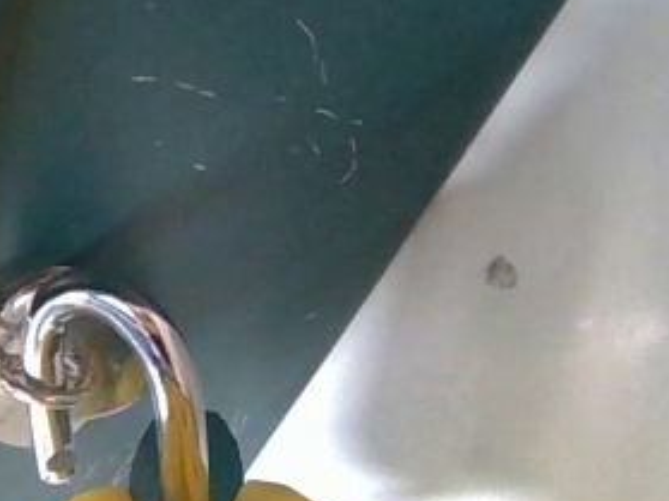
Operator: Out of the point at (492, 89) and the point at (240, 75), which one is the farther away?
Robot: The point at (492, 89).
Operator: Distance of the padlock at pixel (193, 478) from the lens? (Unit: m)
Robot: 0.085 m.
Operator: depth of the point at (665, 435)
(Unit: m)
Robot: 0.093 m.
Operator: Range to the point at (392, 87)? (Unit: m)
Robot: 0.096 m.
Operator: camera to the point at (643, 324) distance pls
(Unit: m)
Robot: 0.095 m.
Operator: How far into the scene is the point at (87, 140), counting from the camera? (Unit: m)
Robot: 0.080 m.
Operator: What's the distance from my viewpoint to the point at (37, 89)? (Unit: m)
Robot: 0.073 m.
